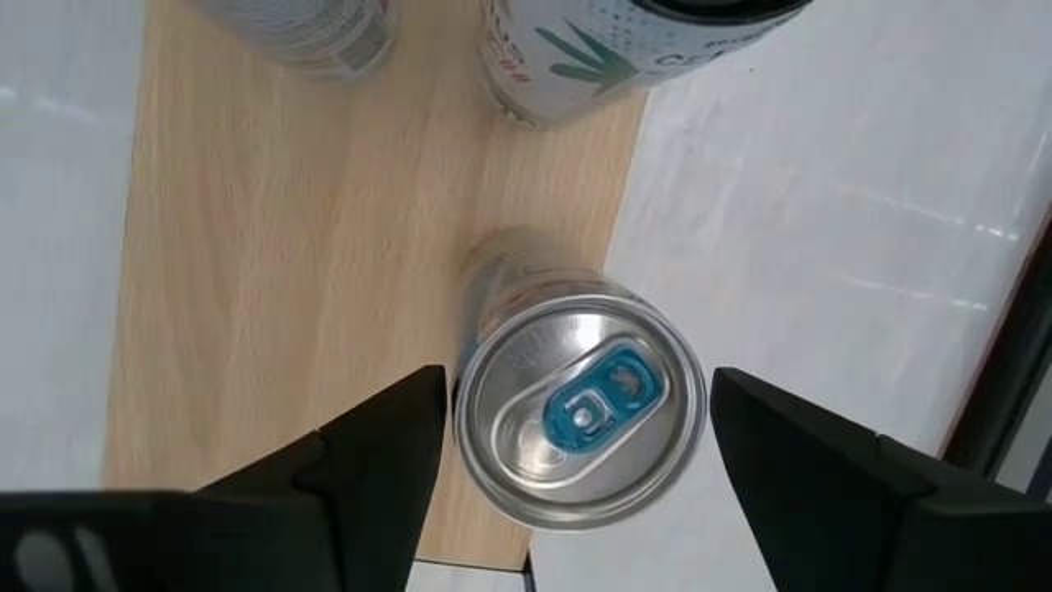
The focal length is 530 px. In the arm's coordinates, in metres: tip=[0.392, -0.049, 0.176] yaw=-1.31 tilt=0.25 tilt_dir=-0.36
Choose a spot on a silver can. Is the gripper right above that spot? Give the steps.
Silver can: at (579, 405)
Spot straight below the gripper: (584, 389)
Gap right in the picture ~ -0.001 m
Gap up in the picture ~ -0.002 m
Picture right, in the arm's axes = (cos(yaw), sin(yaw)) = (cos(-1.31), sin(-1.31)) = (0.258, -0.966)
Picture up, in the arm's axes = (-sin(yaw), cos(yaw)) = (0.966, 0.258)
Move = gap right * picture right + gap up * picture up = -0.001 * (0.258, -0.966) + (-0.002) * (0.966, 0.258) = (-0.002, 0.000) m
Goal = tip + move = (0.392, -0.049) + (-0.002, 0.000) = (0.390, -0.049) m
Length of the move = sqrt((-0.002)**2 + 0.000**2) = 0.002 m
Lined up (within 0.02 m)? 0.002 < 0.02, so yes
